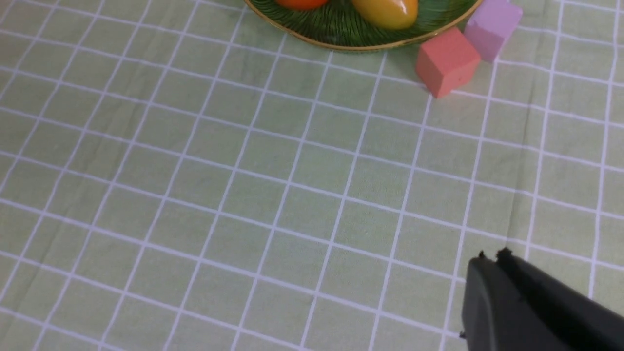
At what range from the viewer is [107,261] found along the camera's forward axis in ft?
1.159

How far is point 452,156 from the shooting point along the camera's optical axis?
364 millimetres

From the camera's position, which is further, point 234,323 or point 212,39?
point 212,39

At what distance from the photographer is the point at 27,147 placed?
393 millimetres

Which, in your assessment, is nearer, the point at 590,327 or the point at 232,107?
the point at 590,327

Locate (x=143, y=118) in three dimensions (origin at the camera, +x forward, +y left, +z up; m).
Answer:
(0.394, 0.158, 0.058)

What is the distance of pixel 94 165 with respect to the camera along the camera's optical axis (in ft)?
1.255

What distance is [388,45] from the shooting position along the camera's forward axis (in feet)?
1.182

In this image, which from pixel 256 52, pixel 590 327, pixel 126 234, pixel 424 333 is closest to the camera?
pixel 590 327

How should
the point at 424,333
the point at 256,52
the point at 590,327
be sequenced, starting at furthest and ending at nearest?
the point at 256,52 > the point at 424,333 > the point at 590,327

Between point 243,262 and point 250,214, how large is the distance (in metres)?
0.039

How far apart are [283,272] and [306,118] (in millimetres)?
134

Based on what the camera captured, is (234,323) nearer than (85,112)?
Yes

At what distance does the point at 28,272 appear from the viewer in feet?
1.165

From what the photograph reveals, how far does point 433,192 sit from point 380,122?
7.6 centimetres

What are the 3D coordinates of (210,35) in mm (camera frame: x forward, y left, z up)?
(422, 105, 141)

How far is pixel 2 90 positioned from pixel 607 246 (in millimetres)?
537

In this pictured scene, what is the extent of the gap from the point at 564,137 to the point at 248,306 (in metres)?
0.286

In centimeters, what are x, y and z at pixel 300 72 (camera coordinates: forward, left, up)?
(40.3, 1.9, 10.1)

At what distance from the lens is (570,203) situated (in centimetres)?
34.3

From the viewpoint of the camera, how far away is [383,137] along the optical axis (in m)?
0.374

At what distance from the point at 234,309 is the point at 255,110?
0.559ft

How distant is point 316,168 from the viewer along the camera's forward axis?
0.369 meters
